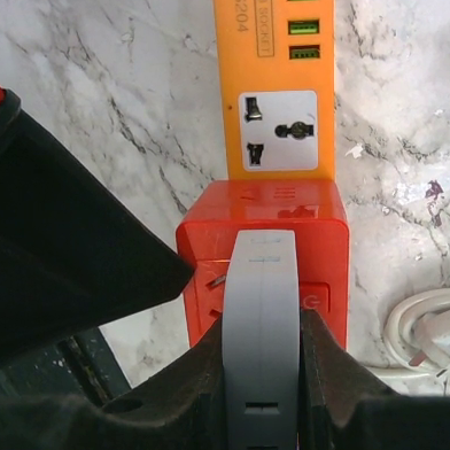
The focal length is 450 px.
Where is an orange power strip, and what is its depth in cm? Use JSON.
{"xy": [273, 23], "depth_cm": 17.8}
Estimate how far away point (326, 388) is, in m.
0.082
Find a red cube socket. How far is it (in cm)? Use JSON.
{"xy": [307, 207], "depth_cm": 16.2}
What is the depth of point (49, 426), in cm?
3.9
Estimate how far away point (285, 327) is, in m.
0.103
